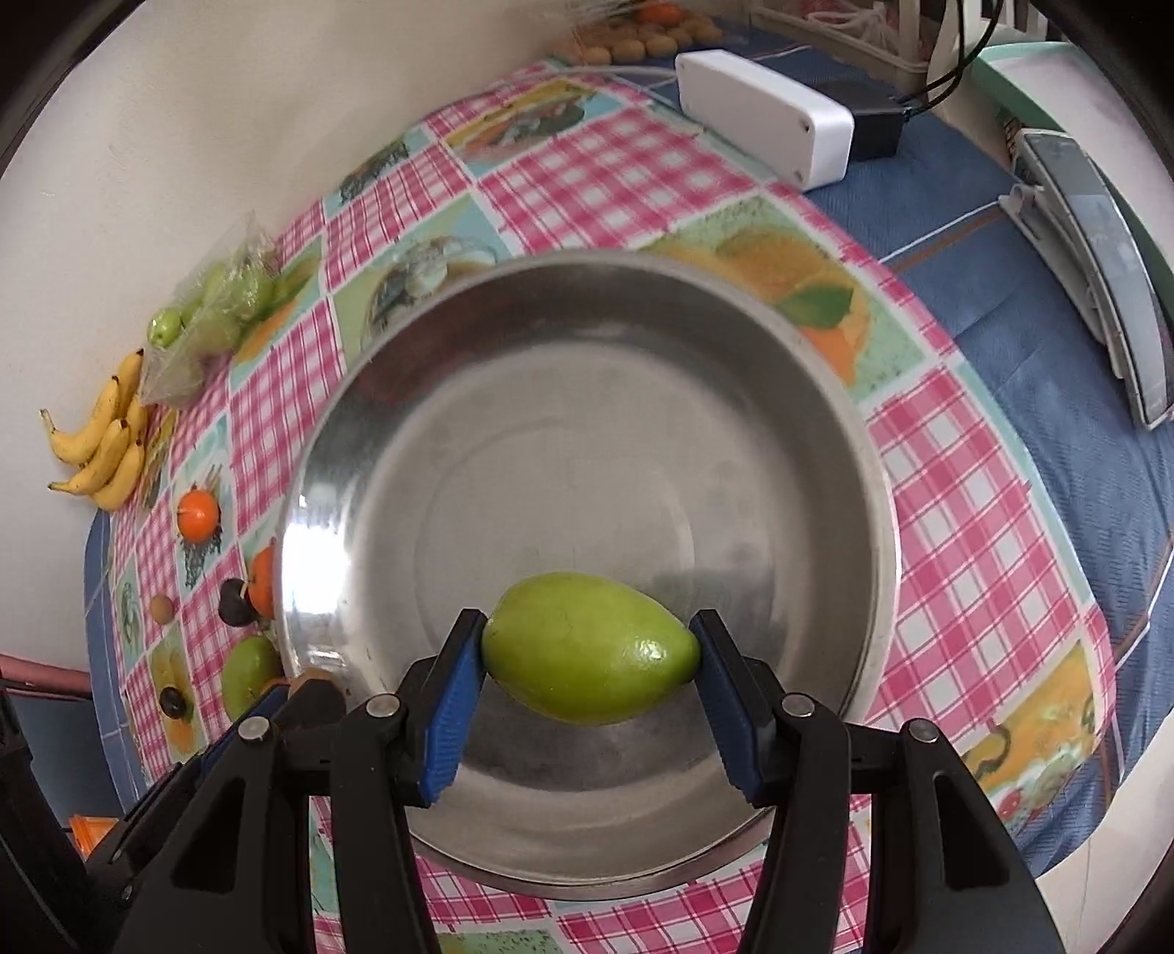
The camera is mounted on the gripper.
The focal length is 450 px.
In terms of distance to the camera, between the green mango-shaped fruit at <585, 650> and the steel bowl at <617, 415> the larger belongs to the steel bowl.
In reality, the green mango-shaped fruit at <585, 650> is 1.8 inches wide.
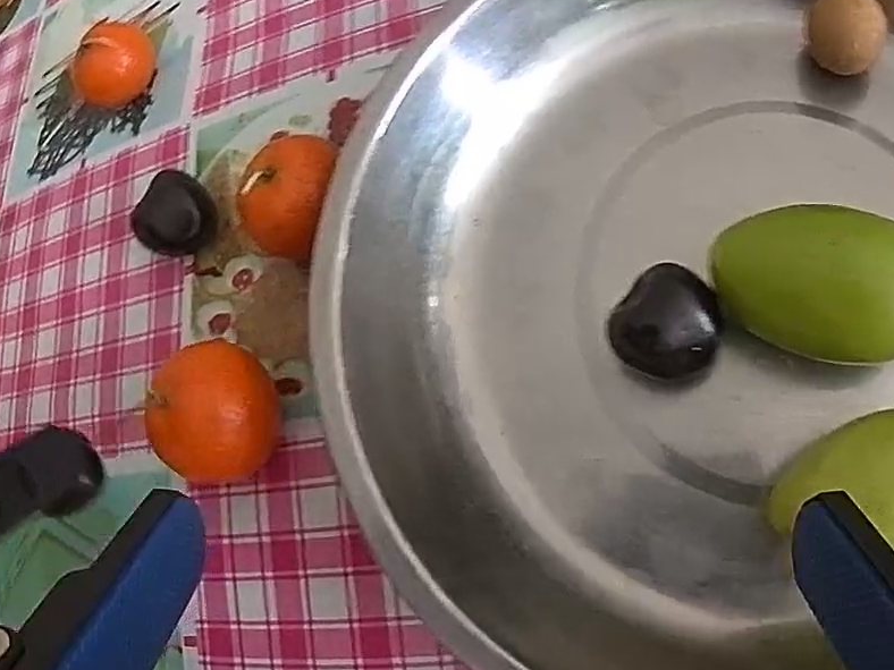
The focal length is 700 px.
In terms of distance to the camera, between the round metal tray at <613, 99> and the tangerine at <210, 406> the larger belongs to the round metal tray.
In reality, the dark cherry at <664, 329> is 1.0 inches wide.
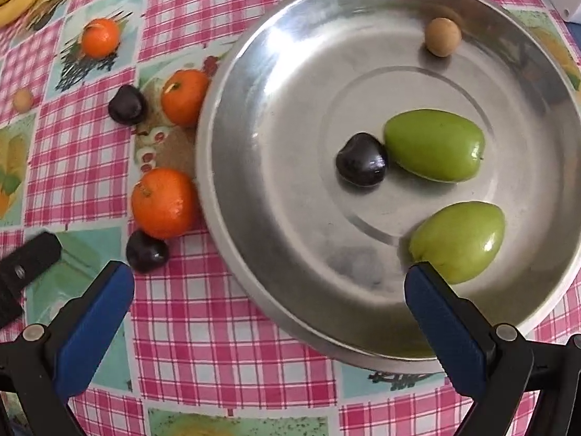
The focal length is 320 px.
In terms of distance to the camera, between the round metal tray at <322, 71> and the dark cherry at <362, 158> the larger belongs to the round metal tray.
